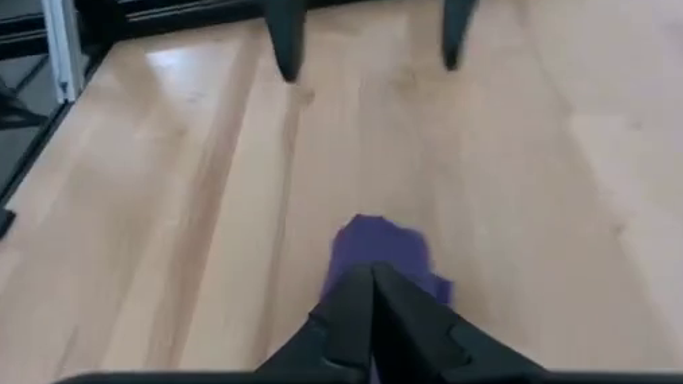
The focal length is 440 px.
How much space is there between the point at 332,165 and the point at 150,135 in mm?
163

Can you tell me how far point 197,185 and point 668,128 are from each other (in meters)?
0.303

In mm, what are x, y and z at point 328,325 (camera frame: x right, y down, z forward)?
(-2, 22, 71)

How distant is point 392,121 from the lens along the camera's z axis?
314 millimetres

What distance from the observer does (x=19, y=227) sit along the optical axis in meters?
0.308

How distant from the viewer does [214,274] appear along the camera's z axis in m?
0.253

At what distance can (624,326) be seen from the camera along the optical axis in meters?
0.197

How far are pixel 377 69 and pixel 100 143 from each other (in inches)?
9.36

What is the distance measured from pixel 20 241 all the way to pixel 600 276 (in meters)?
0.360

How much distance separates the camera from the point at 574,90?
304 mm

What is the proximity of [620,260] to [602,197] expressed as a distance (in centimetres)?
4.1

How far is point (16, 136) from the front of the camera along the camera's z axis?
15.28 inches

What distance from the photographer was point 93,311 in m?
0.249

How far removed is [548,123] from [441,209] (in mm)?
99

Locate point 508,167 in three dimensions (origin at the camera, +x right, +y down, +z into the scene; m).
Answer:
(0.101, -0.015, 0.269)

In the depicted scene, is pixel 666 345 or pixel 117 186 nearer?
pixel 666 345

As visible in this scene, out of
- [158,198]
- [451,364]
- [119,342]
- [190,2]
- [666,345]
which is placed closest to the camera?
[451,364]

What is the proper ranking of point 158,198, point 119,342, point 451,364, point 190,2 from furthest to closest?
point 190,2
point 158,198
point 119,342
point 451,364

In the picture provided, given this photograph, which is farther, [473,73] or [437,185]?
[473,73]

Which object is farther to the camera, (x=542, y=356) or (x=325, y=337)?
(x=542, y=356)

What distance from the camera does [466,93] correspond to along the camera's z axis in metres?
0.321

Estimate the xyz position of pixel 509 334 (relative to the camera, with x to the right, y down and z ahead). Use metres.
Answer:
(0.078, 0.066, 0.203)

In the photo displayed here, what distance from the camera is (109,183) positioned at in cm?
32.3
